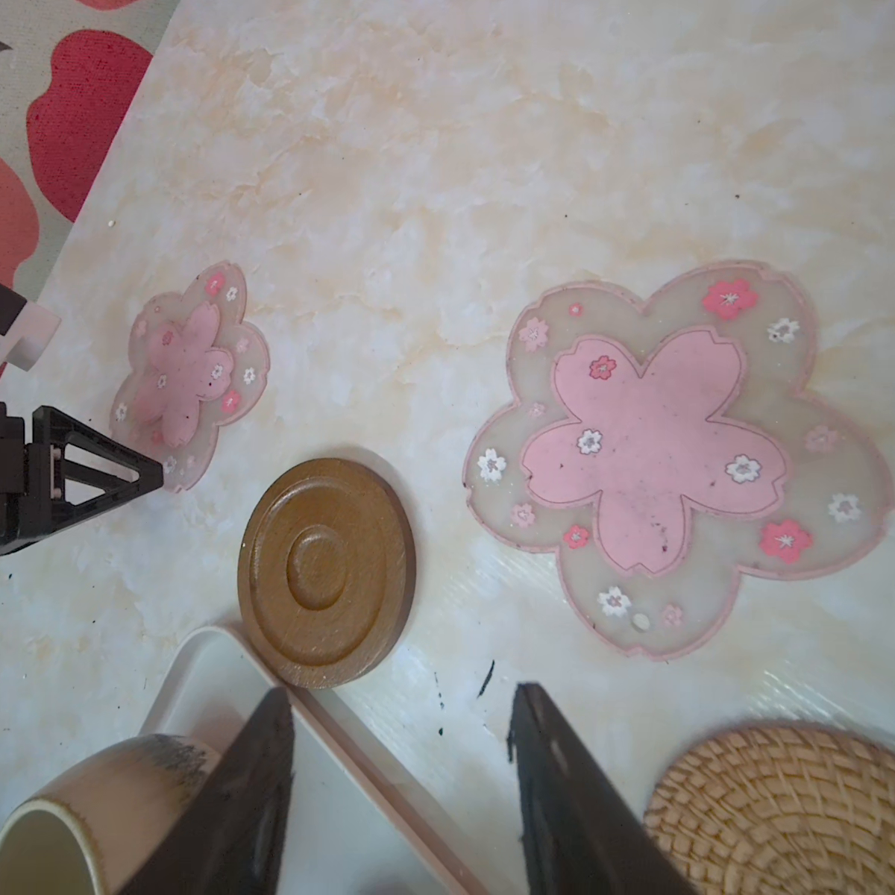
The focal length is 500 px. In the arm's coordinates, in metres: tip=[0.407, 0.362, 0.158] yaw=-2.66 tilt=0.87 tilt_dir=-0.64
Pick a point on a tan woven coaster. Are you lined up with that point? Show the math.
Tan woven coaster: at (789, 809)
Where the gripper would land if lowered vertically: (547, 643)
Offset right in the picture ≈ 0.076 m
Offset up in the picture ≈ -0.045 m
Picture right, in the arm's axes = (cos(yaw), sin(yaw)) = (cos(-2.66), sin(-2.66)) = (-0.886, -0.463)
Picture up, in the arm's axes = (-sin(yaw), cos(yaw)) = (0.463, -0.886)
Move = offset right × picture right + offset up × picture up = 0.076 × (-0.886, -0.463) + (-0.045) × (0.463, -0.886) = (-0.088, 0.005) m
Target = tip + move = (0.407, 0.362) + (-0.088, 0.005) = (0.319, 0.367) m
Distance to move = √((-0.088)² + 0.005²) = 0.088 m
Lined up (within 0.02 m)? 0.088 ≥ 0.02, so no
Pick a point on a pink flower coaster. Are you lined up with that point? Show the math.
Pink flower coaster: at (664, 464)
Where the gripper would land if lowered vertically: (547, 643)
Offset right in the picture ≈ 0.054 m
Offset up in the picture ≈ 0.067 m
Picture right, in the arm's axes = (cos(yaw), sin(yaw)) = (cos(-2.66), sin(-2.66)) = (-0.886, -0.463)
Picture up, in the arm's axes = (-sin(yaw), cos(yaw)) = (0.463, -0.886)
Move = offset right × picture right + offset up × picture up = 0.054 × (-0.886, -0.463) + 0.067 × (0.463, -0.886) = (-0.017, -0.084) m
Target = tip + move = (0.407, 0.362) + (-0.017, -0.084) = (0.390, 0.278) m
Distance to move = √((-0.017)² + (-0.084)²) = 0.086 m
Lined up (within 0.02 m)? 0.086 ≥ 0.02, so no
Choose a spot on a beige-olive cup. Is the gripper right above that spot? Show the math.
Beige-olive cup: at (83, 834)
Where the gripper would land if lowered vertically: (547, 643)
Offset right in the picture ≈ -0.164 m
Offset up in the picture ≈ -0.063 m
Picture right, in the arm's axes = (cos(yaw), sin(yaw)) = (cos(-2.66), sin(-2.66)) = (-0.886, -0.463)
Picture up, in the arm's axes = (-sin(yaw), cos(yaw)) = (0.463, -0.886)
Move = offset right × picture right + offset up × picture up = -0.164 × (-0.886, -0.463) + (-0.063) × (0.463, -0.886) = (0.116, 0.132) m
Target = tip + move = (0.407, 0.362) + (0.116, 0.132) = (0.523, 0.494) m
Distance to move = √(0.116² + 0.132²) = 0.176 m
Lined up (within 0.02 m)? 0.176 ≥ 0.02, so no
